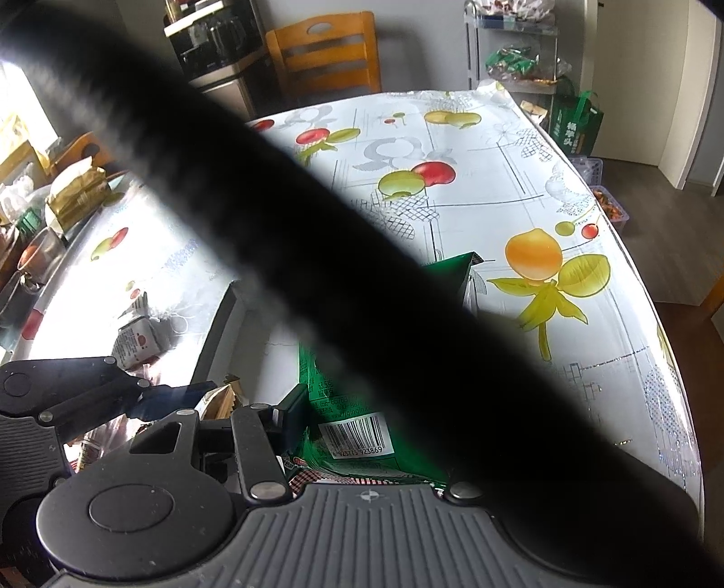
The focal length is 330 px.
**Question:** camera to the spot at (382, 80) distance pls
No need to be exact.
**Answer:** 120 centimeters.

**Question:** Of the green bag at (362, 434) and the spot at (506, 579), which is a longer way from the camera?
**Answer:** The green bag at (362, 434).

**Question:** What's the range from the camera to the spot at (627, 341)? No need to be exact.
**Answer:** 19 centimeters.

